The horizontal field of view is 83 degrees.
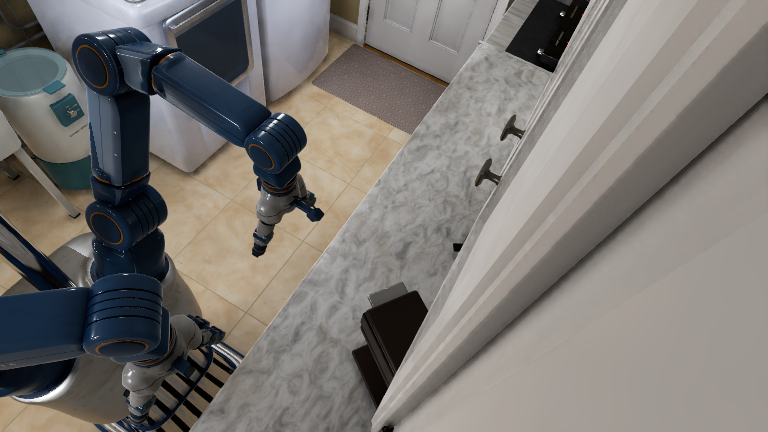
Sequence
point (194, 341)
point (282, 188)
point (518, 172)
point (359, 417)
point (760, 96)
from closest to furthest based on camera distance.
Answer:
1. point (760, 96)
2. point (518, 172)
3. point (194, 341)
4. point (282, 188)
5. point (359, 417)

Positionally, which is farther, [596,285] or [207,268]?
[207,268]

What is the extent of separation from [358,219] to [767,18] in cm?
122.0

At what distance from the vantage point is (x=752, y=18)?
7.5 centimetres

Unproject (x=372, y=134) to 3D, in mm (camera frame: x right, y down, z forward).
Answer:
(-73, -515, 2762)

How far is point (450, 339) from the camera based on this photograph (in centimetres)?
22.7

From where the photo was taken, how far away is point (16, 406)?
1.692 meters

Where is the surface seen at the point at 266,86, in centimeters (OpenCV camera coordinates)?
(-71.2, -78.5, 265.0)

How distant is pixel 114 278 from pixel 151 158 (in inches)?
88.19

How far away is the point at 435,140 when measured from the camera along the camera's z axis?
1.508 metres

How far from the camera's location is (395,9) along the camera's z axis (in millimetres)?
2917

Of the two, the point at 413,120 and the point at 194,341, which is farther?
the point at 413,120

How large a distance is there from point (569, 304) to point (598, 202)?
31 millimetres

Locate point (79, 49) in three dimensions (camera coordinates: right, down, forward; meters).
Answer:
(-0.467, -0.255, 0.670)

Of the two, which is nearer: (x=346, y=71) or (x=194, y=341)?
(x=194, y=341)

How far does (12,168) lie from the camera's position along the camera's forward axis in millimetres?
2253

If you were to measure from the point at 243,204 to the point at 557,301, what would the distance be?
234.7cm

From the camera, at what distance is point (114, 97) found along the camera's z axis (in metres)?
0.712

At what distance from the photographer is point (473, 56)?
5.930 feet

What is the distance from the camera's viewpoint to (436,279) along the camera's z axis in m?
1.214

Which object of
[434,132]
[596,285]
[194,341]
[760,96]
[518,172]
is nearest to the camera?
[760,96]

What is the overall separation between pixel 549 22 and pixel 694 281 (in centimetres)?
254.4

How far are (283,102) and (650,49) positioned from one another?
2.872m
